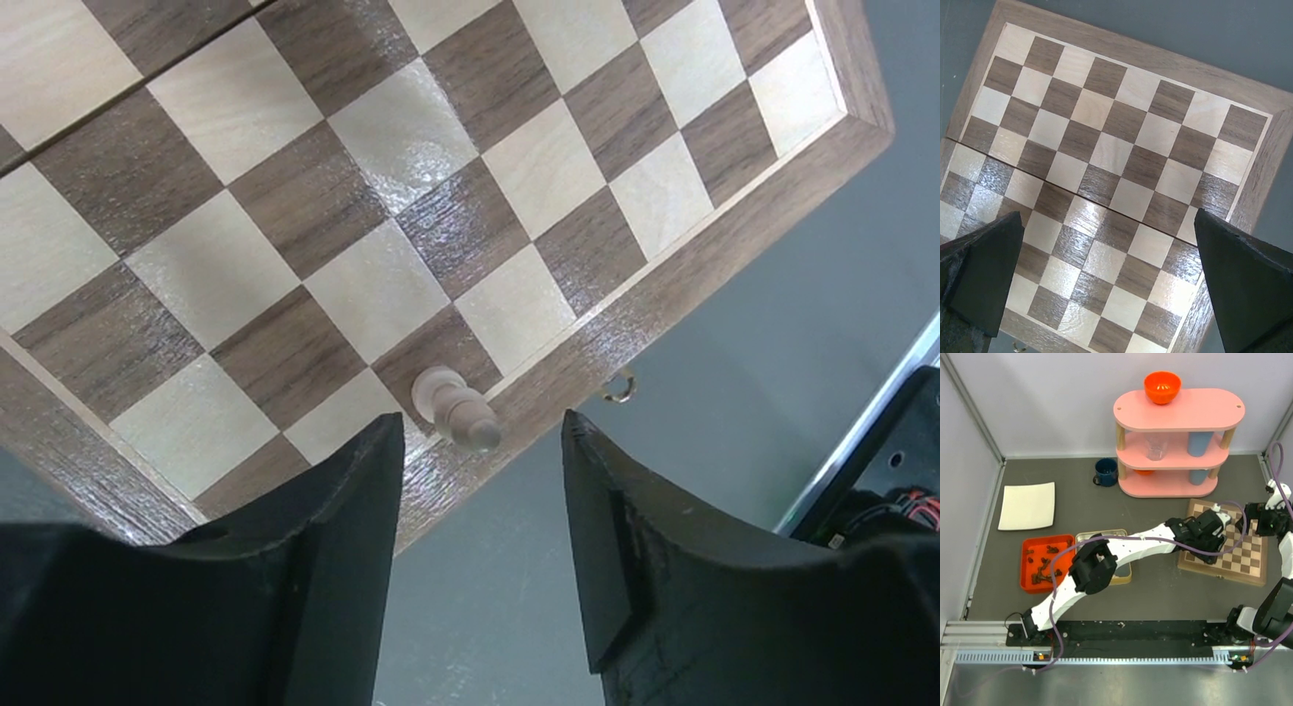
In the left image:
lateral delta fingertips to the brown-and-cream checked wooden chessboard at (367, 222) left 0.031 m
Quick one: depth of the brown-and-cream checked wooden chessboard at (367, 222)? 0.156 m
